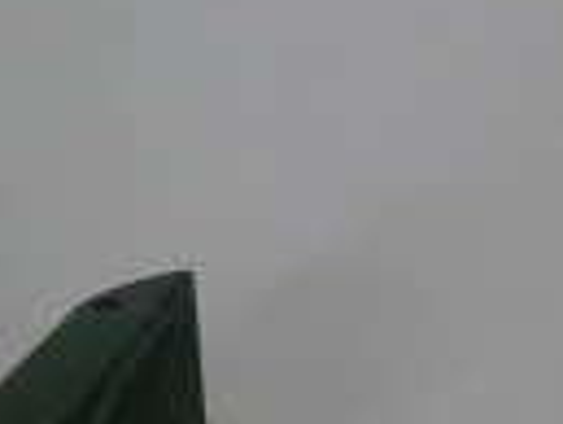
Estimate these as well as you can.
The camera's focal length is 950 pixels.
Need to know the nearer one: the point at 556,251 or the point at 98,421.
point at 98,421
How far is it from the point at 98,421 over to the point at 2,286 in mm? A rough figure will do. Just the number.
114
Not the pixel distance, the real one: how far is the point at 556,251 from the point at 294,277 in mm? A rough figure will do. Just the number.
61
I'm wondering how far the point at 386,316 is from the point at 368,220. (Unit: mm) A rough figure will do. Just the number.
23
